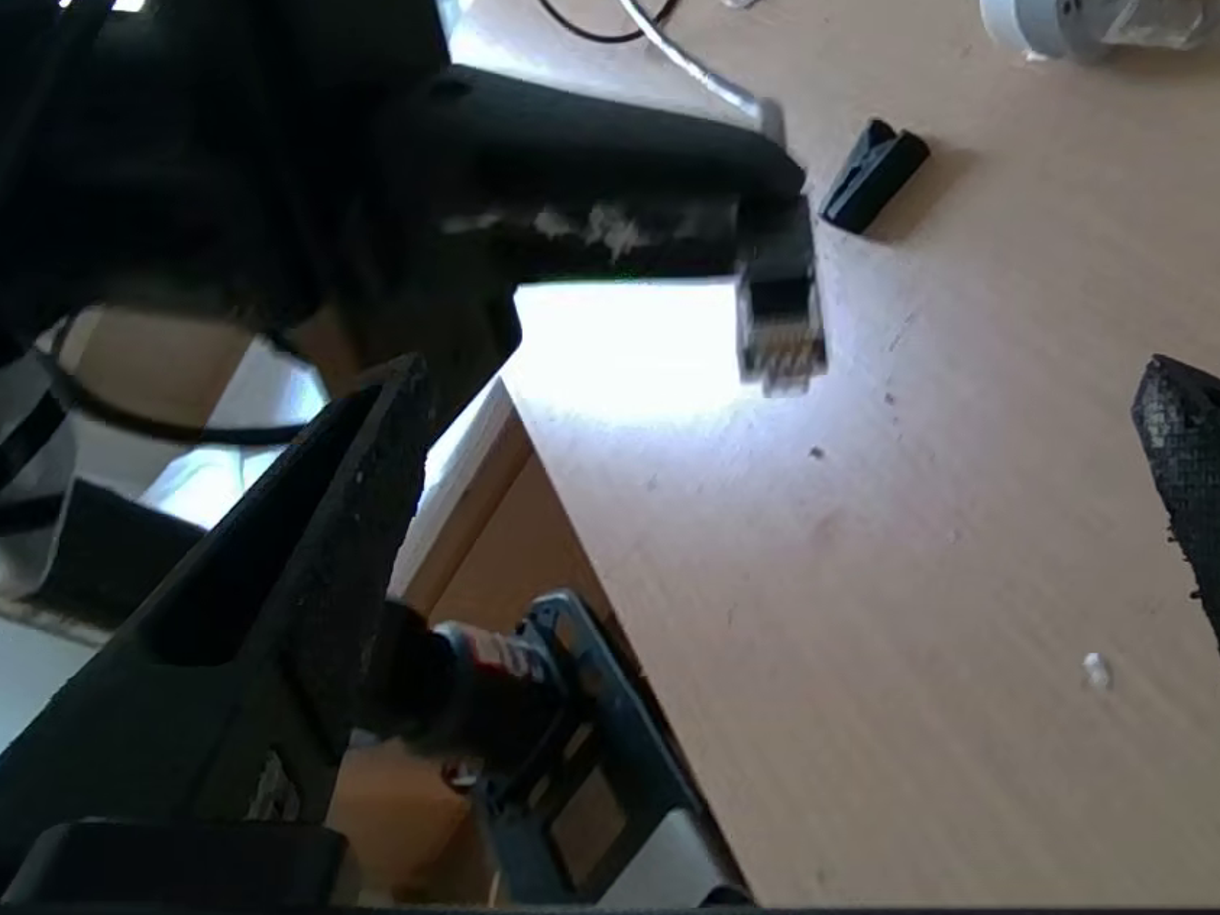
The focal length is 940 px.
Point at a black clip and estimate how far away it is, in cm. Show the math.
Position in the image: (890, 151)
Edges: (845, 229), (903, 132)
Size in the image = √((903 − 845)² + (229 − 132)²) = 113 px
Actual size ≈ 5.2 cm
Distance = focal length × actual size / size in the image = 940 × 5.2 / 113 = 43.3 cm
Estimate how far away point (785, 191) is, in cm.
14.6
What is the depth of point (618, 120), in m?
0.151
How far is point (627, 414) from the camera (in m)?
0.575
